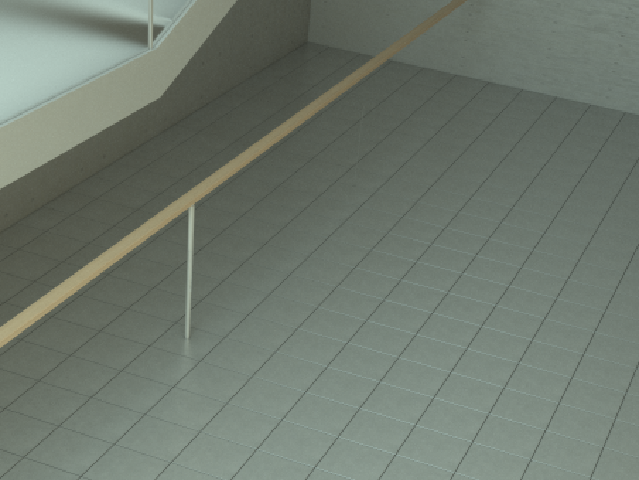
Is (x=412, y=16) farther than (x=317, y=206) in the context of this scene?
Yes

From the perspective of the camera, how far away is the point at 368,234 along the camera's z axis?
340 inches

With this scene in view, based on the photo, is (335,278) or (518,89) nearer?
(335,278)

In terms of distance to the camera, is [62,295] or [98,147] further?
[98,147]

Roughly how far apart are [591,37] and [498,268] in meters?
3.89

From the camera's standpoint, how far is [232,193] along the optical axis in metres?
9.06

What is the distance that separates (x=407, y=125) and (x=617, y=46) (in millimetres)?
2147

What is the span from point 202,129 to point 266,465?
4.66 m

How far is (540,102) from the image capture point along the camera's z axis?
1162cm

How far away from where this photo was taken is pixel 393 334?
7356 millimetres

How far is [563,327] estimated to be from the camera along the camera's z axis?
7655 mm

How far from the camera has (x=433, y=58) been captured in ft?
39.9

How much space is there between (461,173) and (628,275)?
1.87 m

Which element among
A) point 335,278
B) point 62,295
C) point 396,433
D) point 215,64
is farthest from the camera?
point 215,64

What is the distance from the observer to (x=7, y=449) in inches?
232

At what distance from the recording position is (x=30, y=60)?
5.26 metres

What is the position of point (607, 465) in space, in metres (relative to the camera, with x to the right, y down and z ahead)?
(1.52, 1.16, 6.28)

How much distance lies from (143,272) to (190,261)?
3.25ft

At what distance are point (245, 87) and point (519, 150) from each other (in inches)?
97.6

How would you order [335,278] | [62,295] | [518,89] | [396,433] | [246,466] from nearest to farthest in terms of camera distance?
[62,295] → [246,466] → [396,433] → [335,278] → [518,89]

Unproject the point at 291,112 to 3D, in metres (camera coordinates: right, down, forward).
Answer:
(-0.23, -1.01, 10.72)

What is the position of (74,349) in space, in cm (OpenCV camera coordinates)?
(-138, 60, 684)

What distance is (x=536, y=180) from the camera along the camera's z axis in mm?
9878
